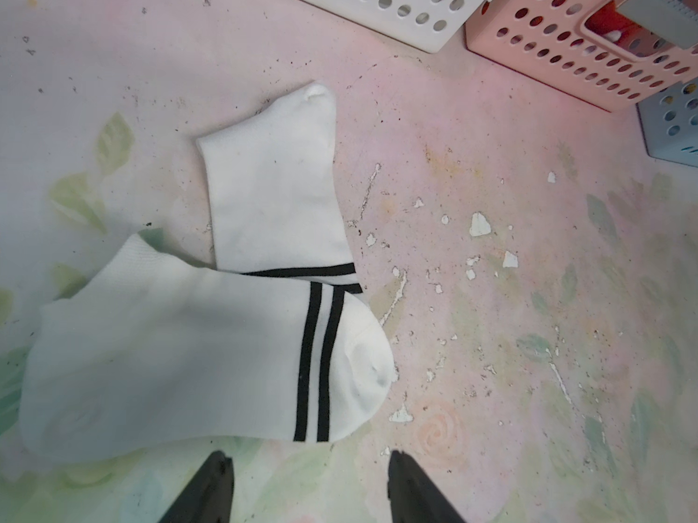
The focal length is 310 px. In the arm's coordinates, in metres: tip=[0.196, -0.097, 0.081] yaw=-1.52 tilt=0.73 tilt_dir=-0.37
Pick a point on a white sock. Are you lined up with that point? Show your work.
White sock: at (189, 355)
Going straight down, the gripper lands at: (264, 408)
Offset right in the picture ~ -0.038 m
Offset up in the picture ~ 0.026 m
Picture right, in the arm's axes = (cos(yaw), sin(yaw)) = (cos(-1.52), sin(-1.52)) = (0.051, -0.999)
Picture up, in the arm's axes = (-sin(yaw), cos(yaw)) = (0.999, 0.051)
Move = offset right * picture right + offset up * picture up = -0.038 * (0.051, -0.999) + 0.026 * (0.999, 0.051) = (0.024, 0.039) m
New position = tip + move = (0.196, -0.097) + (0.024, 0.039) = (0.220, -0.058) m
Length of the move = sqrt(0.024**2 + 0.039**2) = 0.046 m
Lined up (within 0.02 m)? 0.046 >= 0.02, so no
